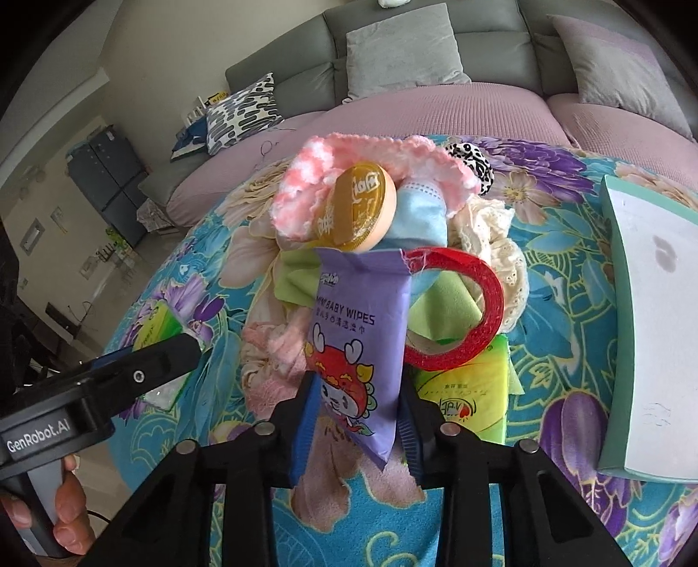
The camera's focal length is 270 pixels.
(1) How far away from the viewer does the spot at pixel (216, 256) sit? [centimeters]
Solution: Depth: 31.9 cm.
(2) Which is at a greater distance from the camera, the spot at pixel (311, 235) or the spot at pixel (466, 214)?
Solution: It's the spot at pixel (311, 235).
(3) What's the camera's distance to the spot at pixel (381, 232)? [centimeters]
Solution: The depth is 11.6 cm.
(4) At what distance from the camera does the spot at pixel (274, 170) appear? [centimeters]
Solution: About 43.7 cm from the camera.
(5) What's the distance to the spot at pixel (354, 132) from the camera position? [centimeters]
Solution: Approximately 45.1 cm.
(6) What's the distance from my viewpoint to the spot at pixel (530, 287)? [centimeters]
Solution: Around 14.8 cm.
